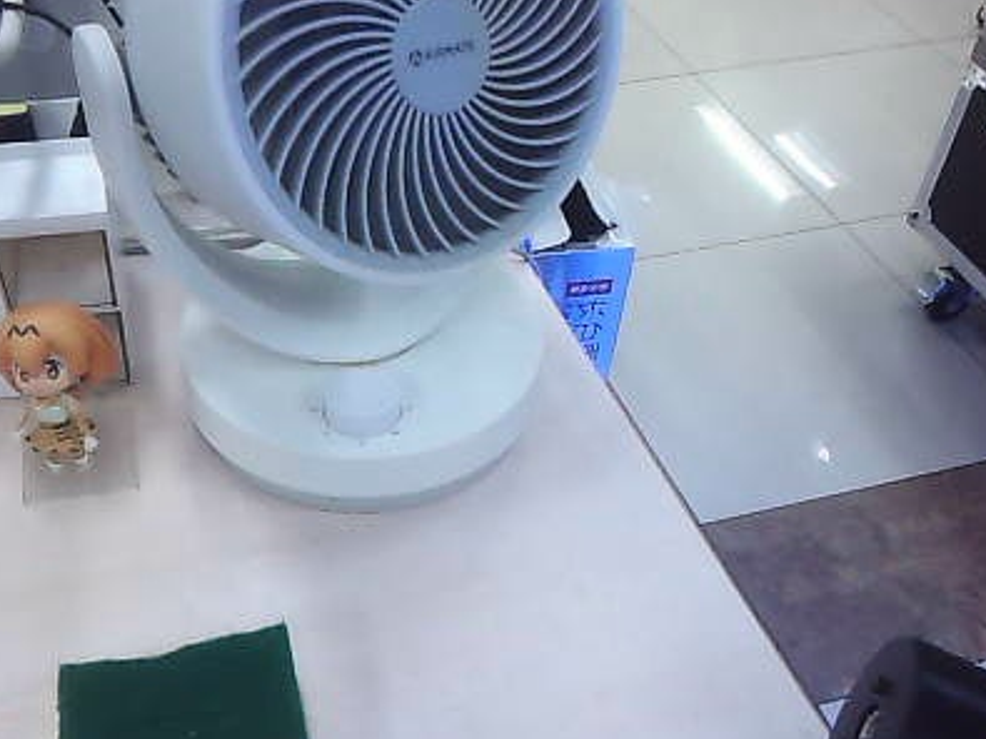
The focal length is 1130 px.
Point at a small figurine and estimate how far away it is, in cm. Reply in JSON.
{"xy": [56, 350], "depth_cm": 56.5}
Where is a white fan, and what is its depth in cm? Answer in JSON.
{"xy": [370, 46], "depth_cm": 44.3}
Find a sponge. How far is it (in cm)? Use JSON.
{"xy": [193, 727], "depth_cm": 48.0}
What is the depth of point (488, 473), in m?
0.630
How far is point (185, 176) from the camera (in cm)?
48.6
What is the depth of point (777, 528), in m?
1.621
